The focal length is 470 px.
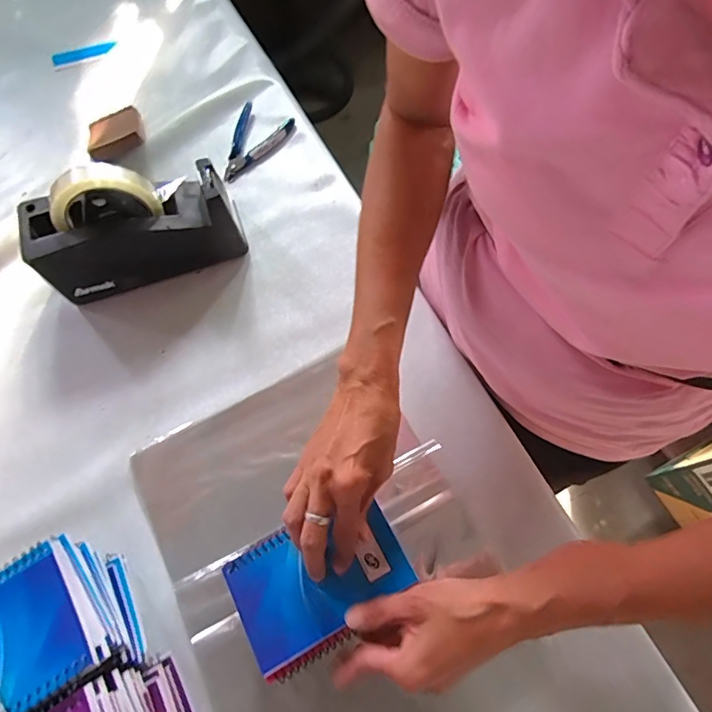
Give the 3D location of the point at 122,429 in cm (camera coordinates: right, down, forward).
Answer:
(-23.4, 7.4, 47.4)

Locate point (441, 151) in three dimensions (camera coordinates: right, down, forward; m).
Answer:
(0.066, -0.157, 0.364)

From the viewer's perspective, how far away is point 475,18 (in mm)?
203

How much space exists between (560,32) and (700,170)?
7.1 centimetres

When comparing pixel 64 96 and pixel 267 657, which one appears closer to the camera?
pixel 267 657

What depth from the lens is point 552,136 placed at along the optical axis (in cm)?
20.0

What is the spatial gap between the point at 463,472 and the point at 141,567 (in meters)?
0.309

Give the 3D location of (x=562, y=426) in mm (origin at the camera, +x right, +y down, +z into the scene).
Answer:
(194, 66, 443)

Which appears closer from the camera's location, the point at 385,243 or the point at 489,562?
the point at 385,243

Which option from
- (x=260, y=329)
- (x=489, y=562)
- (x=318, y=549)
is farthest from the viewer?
(x=260, y=329)

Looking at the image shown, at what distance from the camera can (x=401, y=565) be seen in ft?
1.202

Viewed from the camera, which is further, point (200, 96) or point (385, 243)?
point (200, 96)

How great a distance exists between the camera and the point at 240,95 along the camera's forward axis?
654 mm

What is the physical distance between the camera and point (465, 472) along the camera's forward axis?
44.8cm

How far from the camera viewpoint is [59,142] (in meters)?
0.641

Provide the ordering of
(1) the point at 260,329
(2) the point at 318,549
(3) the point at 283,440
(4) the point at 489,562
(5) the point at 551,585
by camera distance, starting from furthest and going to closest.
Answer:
(1) the point at 260,329 > (3) the point at 283,440 > (4) the point at 489,562 > (2) the point at 318,549 > (5) the point at 551,585

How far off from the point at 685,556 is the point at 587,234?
19.8 cm

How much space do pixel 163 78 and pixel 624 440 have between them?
72.1 cm

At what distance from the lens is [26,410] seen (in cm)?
49.2

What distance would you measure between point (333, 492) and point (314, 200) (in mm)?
379

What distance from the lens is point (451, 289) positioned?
1.378 feet

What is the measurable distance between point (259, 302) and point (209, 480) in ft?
0.646

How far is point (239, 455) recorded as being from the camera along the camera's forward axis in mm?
454
